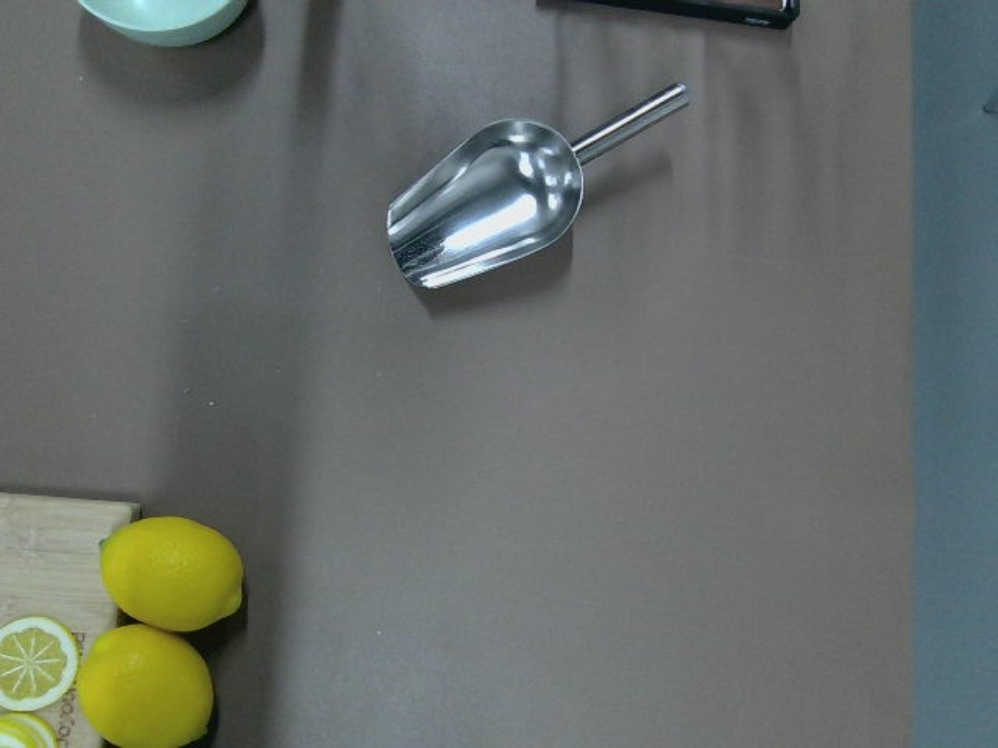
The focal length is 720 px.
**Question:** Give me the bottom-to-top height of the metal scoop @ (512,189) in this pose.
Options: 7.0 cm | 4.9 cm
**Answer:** 4.9 cm

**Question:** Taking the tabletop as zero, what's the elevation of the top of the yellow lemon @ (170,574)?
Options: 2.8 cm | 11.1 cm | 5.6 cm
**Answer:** 5.6 cm

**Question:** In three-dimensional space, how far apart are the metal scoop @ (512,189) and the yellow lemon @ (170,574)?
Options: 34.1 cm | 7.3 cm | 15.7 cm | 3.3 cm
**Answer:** 34.1 cm

